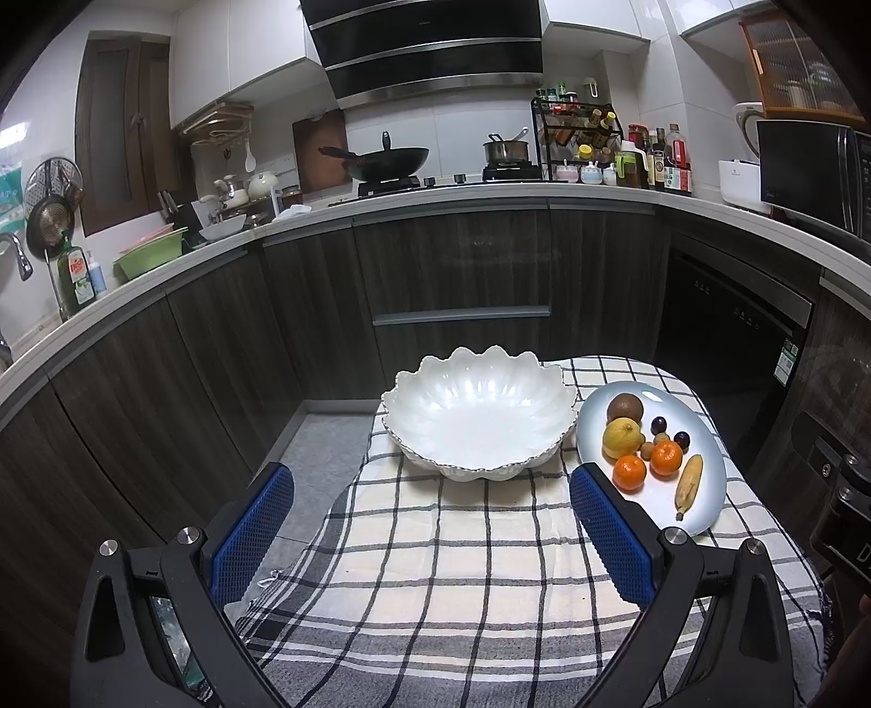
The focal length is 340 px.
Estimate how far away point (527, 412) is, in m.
0.527
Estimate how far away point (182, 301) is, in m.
0.711
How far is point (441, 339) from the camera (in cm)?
113.8
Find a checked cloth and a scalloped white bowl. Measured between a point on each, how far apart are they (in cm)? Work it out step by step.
Checked cloth: pixel (430, 589), depth ≈ 30.3 cm
Scalloped white bowl: pixel (491, 414), depth ≈ 54.3 cm
Difference across the image ≈ 18.9 cm
Depth difference = 54.3 - 30.3 = 24.0 cm
Distance = √(difference across the image² + depth difference²) = √(18.9² + 24.0²) = 30.5 cm
